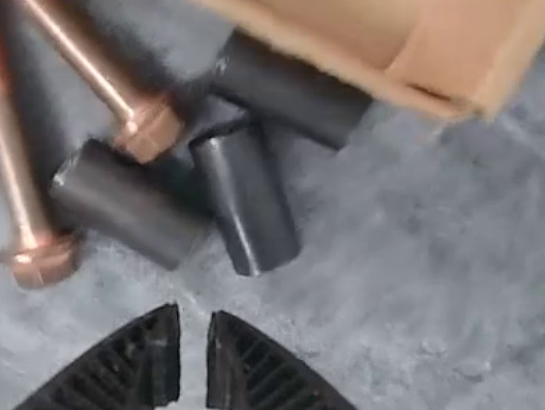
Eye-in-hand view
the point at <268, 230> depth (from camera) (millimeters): 147
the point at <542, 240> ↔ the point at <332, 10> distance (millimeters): 82
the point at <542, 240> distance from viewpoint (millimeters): 170
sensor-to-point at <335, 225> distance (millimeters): 164
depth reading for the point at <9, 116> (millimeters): 141
